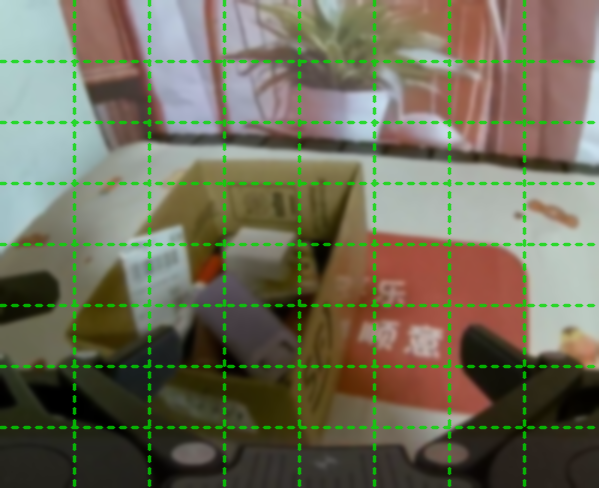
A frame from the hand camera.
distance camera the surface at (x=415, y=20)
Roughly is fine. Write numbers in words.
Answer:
Forty-five centimetres
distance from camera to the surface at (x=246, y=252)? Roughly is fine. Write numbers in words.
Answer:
Thirty-two centimetres
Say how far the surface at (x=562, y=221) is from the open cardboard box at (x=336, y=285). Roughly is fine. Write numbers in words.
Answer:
Twenty-nine centimetres
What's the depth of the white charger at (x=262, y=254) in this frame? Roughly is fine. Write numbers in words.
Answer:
Thirty-two centimetres
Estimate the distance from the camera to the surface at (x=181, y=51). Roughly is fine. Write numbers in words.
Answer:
Sixty centimetres
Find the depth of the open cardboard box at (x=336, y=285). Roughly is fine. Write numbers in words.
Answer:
Twenty-six centimetres
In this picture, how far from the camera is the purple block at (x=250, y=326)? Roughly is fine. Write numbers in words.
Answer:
Twenty-nine centimetres
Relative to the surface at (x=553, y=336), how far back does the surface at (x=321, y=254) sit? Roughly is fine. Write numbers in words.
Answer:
Nine centimetres
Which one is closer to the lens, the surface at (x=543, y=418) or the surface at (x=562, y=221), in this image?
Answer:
The surface at (x=543, y=418)
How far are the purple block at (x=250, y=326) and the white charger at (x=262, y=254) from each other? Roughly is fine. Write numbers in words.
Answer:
Six centimetres
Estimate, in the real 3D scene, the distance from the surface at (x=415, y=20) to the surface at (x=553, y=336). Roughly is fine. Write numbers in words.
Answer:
Thirty-eight centimetres
